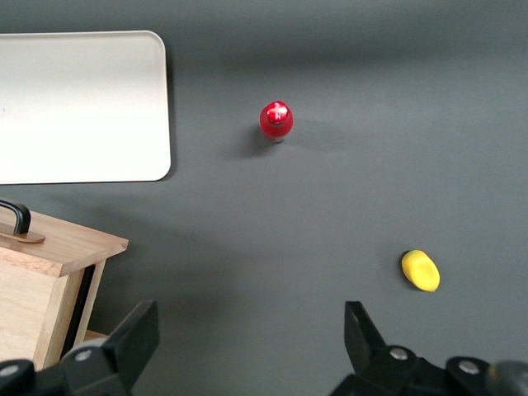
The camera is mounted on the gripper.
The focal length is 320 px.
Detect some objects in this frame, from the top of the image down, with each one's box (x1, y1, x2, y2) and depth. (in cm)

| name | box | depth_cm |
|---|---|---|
| white tray | [0, 31, 171, 184] | 58.6 |
| wooden box | [0, 212, 128, 370] | 41.4 |
| yellow lemon | [402, 250, 441, 292] | 57.4 |

